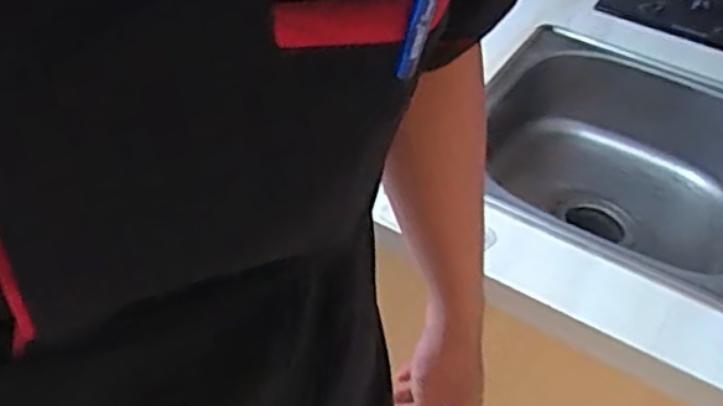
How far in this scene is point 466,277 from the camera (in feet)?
1.89

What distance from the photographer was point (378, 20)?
205 millimetres

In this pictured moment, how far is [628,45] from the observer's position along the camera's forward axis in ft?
3.87

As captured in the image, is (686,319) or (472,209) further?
(686,319)

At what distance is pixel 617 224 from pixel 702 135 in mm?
188

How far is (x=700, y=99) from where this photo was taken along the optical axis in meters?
1.16

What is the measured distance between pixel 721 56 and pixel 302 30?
107.3 cm

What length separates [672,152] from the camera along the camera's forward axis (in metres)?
1.17

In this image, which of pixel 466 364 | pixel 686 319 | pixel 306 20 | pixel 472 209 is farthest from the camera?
pixel 686 319

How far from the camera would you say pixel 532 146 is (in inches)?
49.28

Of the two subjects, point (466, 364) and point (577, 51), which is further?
point (577, 51)

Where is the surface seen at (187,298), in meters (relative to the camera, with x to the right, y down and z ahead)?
(-0.067, 0.036, 0.288)

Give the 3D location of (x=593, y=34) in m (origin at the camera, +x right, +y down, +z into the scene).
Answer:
(0.341, -0.254, 1.178)

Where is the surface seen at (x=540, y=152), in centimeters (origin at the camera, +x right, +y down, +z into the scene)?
(27.7, -8.1, 124.5)

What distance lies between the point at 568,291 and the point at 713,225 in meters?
0.39

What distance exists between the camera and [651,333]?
79.3cm

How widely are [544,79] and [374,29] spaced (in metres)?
1.08

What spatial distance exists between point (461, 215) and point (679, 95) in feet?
2.45

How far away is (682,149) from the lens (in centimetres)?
117.0

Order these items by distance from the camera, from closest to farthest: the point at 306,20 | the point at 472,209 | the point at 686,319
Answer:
the point at 306,20 < the point at 472,209 < the point at 686,319

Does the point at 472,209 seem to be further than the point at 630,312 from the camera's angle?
No

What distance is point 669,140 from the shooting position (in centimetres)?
118.3

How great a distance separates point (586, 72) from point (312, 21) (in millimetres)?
1093
